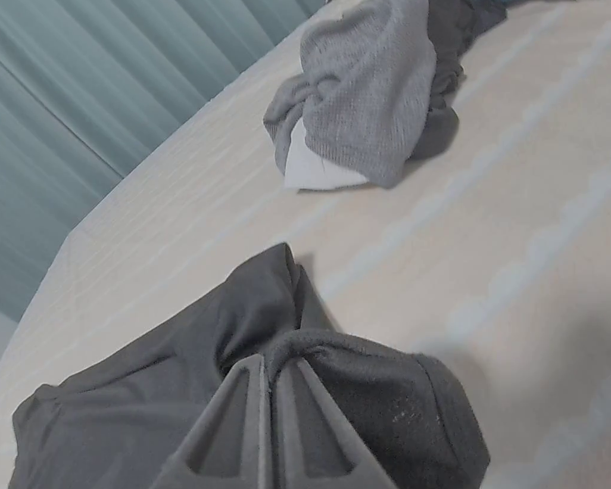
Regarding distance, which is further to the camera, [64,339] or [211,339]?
[64,339]

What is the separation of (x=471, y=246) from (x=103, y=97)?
1537mm

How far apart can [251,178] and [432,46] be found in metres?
0.263

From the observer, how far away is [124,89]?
1.133 meters

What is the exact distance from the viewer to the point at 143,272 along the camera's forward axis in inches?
16.27

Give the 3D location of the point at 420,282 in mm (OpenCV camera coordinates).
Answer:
(69, 24, 184)

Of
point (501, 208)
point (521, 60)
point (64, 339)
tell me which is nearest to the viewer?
point (501, 208)

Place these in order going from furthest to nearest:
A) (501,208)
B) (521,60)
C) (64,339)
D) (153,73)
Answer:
(153,73)
(64,339)
(521,60)
(501,208)

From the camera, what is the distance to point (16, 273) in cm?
151.1

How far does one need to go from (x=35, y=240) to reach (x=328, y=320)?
6.630 feet

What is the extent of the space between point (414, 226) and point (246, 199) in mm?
218

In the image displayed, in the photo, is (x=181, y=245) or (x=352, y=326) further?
(x=181, y=245)

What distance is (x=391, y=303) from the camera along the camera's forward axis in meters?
0.187

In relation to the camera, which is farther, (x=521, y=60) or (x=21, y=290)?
(x=21, y=290)

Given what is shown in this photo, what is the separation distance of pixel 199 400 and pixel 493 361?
0.190 metres

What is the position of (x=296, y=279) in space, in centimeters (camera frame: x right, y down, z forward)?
(-0.6, 2.5, 22.1)

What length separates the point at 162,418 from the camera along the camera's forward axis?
8.68 inches

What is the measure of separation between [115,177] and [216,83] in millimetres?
713

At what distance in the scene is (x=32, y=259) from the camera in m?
1.489

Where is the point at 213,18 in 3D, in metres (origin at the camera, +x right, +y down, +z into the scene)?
(-0.377, -0.969, 1.069)

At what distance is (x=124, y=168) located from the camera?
1.354 meters

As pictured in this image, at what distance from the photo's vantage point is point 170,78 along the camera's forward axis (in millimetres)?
1170

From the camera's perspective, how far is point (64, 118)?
1109 millimetres
